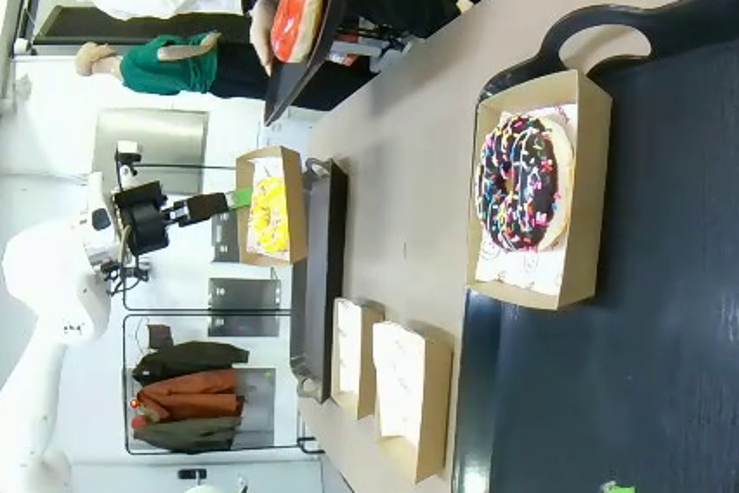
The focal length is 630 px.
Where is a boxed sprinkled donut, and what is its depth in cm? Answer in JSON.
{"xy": [542, 132], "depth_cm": 37.8}
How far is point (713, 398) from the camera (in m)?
0.293
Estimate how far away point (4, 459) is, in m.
0.788
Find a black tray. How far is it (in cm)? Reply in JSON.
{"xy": [630, 386], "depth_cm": 35.3}
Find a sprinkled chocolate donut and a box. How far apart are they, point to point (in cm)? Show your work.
Sprinkled chocolate donut: at (519, 167), depth ≈ 39.1 cm
Box: at (557, 276), depth ≈ 37.3 cm
Offset in the image plane ≈ 7.4 cm
Depth offset = 39.1 - 37.3 = 1.8 cm
Total distance = √(offset in the image plane² + depth offset²) = √(7.4² + 1.8²) = 7.6 cm
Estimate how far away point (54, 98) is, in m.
3.603
